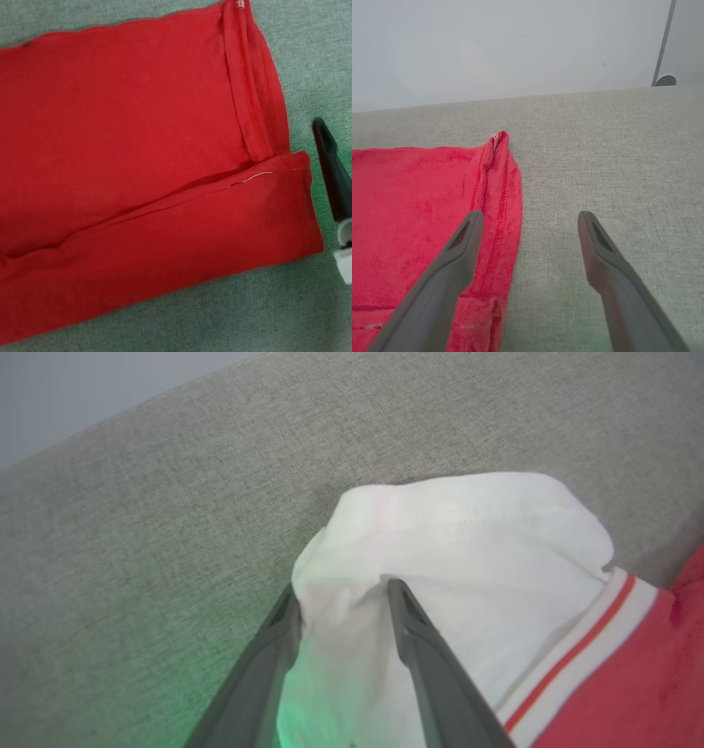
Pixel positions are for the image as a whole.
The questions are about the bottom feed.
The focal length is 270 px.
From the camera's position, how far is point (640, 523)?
125 millimetres

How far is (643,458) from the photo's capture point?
13.2 cm

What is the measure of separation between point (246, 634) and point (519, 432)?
157 mm

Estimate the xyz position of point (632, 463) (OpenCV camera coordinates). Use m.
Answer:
(0.147, -0.040, 0.130)

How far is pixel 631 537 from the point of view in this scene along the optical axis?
12.4 centimetres

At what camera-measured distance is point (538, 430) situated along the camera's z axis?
0.437 ft

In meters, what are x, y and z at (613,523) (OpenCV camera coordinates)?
(0.128, -0.008, 0.123)

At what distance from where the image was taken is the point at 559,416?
0.440ft

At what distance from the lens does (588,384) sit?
0.452 ft

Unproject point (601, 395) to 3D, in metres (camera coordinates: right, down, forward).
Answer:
(0.137, -0.079, 0.137)

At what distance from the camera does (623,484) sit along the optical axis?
0.419 feet

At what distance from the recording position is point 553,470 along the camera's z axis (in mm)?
129

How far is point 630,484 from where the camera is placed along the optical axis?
0.420ft
